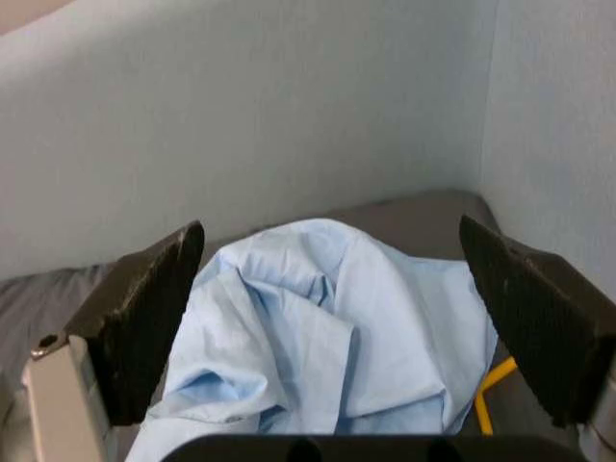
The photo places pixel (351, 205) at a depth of 62.0 centimetres.
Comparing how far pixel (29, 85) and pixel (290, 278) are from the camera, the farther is pixel (29, 85).
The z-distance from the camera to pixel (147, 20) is 47.1 centimetres.
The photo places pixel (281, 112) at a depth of 51.8 centimetres.
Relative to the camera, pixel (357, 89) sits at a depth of 48.5 centimetres.
